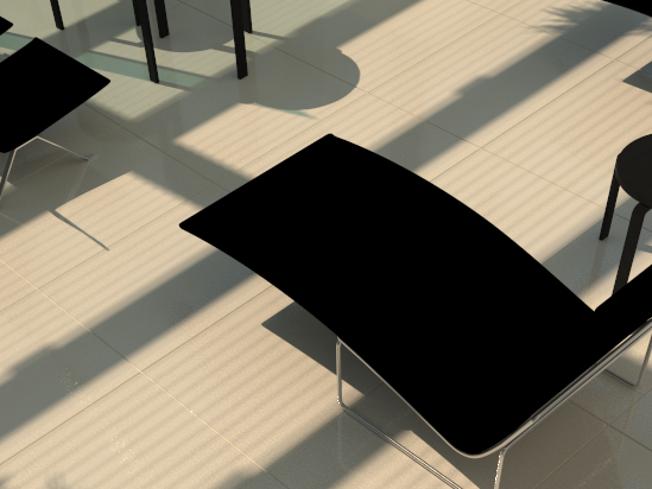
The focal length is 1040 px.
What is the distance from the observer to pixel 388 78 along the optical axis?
6.37 metres

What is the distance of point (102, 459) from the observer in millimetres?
4162

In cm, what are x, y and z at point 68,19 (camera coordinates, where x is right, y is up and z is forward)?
(-166, 140, 713)

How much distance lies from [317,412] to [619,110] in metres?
2.66

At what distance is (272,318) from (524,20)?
2.91 m

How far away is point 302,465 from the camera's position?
13.5ft

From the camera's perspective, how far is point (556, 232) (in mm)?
5218

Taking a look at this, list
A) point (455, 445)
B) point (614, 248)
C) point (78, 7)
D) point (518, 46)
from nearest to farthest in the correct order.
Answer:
point (455, 445) → point (614, 248) → point (518, 46) → point (78, 7)

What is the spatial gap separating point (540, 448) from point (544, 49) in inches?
120

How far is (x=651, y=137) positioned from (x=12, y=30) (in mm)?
4150

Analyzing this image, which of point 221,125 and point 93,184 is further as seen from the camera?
point 221,125

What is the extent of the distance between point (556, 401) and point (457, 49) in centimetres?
348

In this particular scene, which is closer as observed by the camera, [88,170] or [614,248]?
[614,248]

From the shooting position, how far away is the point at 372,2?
23.2ft

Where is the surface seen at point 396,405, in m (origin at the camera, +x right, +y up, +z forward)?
(0.30, -0.66, 4.35)

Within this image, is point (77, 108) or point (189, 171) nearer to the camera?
point (189, 171)

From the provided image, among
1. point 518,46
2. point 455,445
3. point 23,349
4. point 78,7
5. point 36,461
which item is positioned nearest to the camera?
point 455,445

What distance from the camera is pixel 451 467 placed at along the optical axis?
408 centimetres

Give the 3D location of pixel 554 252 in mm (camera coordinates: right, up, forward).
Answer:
(1065, -51, 5101)

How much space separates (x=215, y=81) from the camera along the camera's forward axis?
21.1ft

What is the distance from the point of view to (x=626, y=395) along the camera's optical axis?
171 inches

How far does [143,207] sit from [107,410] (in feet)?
4.70

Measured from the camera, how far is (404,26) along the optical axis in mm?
6820
